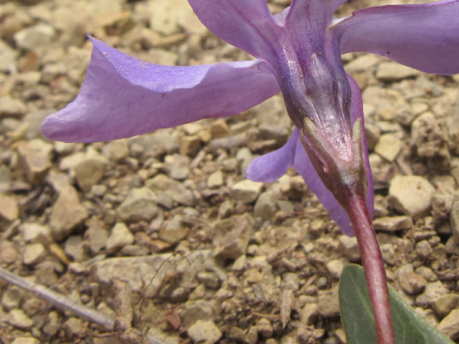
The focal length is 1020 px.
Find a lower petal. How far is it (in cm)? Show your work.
Pixel: (155, 95)
Edge pixels: (44, 119), (274, 79)
Size in pixels = √((274 - 44)² + (119 - 79)²) = 233 px
True size ≈ 1.9 cm
Distance = focal length × true size / size in pixels = 1020 × 1.9 / 233 = 8.3 cm
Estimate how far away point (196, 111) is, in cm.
8.6
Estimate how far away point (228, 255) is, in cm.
10.0
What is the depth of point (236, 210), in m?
0.106
